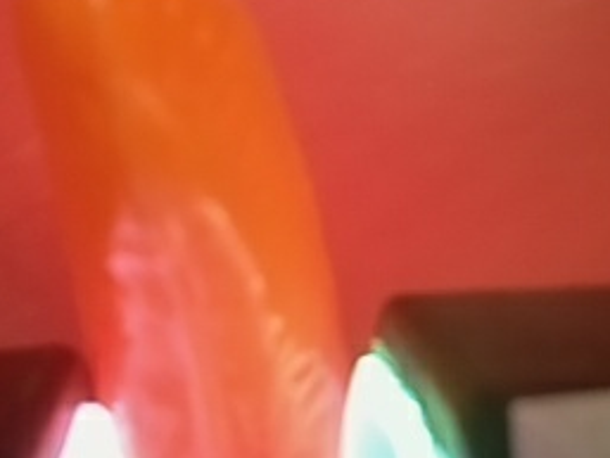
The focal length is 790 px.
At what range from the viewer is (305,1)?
100 mm

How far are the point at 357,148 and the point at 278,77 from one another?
0.014 meters

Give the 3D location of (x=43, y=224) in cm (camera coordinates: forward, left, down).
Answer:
(10.3, 3.5, 0.0)

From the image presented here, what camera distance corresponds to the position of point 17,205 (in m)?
0.102

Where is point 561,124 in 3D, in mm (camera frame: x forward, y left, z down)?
(107, -34, -14)

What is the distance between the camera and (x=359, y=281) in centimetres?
10.8

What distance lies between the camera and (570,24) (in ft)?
0.342

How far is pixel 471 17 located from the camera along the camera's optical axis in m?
0.103

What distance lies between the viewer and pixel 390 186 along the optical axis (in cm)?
10.5

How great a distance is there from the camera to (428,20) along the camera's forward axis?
102mm

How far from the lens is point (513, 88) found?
10.5cm

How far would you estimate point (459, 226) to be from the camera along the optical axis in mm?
108

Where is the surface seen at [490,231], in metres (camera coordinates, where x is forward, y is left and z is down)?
(0.108, -0.025, 0.000)
